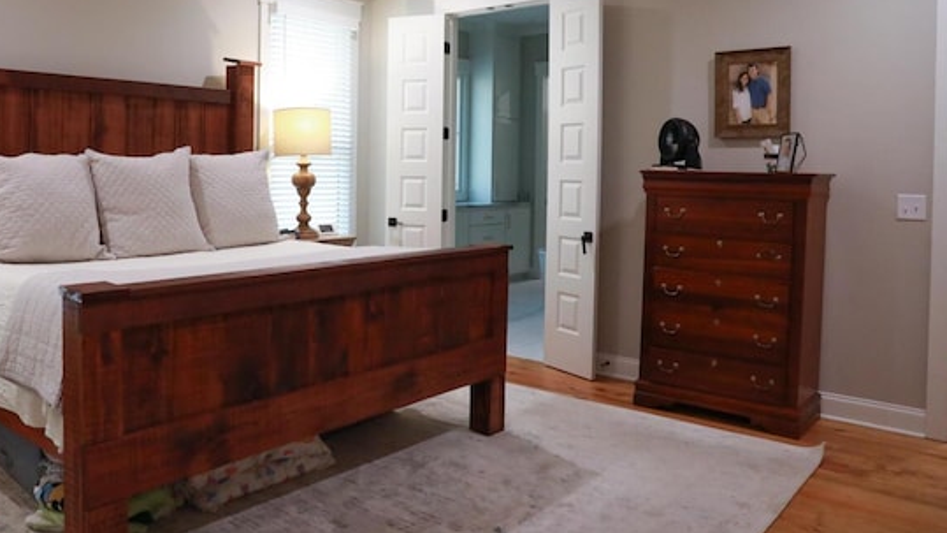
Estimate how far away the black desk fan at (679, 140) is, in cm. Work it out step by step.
Edges: (679, 117), (679, 167)
True span ≈ 27.2 cm
Span in pixels = 167 - 117 = 50 px
Focal length ≈ 730 px
Distance = focal length · true span / span in pixels = 730 · 27.2 / 50 = 397.1 cm
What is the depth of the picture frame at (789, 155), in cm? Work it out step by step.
Edges: (792, 132), (786, 172)
True span ≈ 20.6 cm
Span in pixels = √((792 - 786)² + (172 - 132)²) = 40 px
Distance = focal length · true span / span in pixels = 730 · 20.6 / 40 = 376.0 cm
